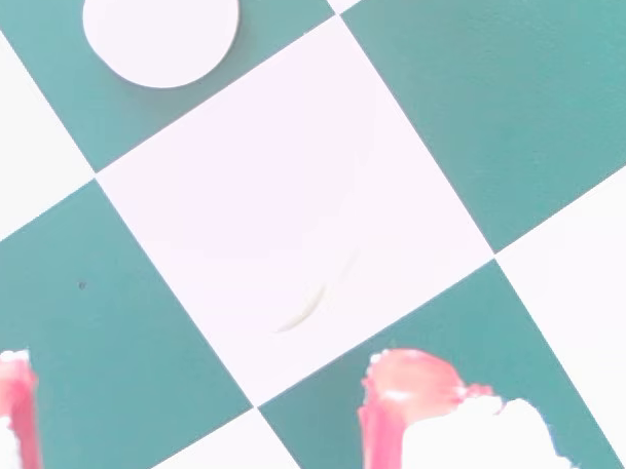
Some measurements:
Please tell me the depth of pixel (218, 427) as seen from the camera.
About 17.1 centimeters.
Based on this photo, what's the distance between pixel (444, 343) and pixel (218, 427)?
About 3.3 centimeters.
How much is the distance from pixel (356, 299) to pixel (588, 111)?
About 4.0 centimeters.
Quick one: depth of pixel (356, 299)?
About 16.8 centimeters.
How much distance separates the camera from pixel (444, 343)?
About 16.9 centimeters.
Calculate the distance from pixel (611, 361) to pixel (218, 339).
About 5.4 centimeters.
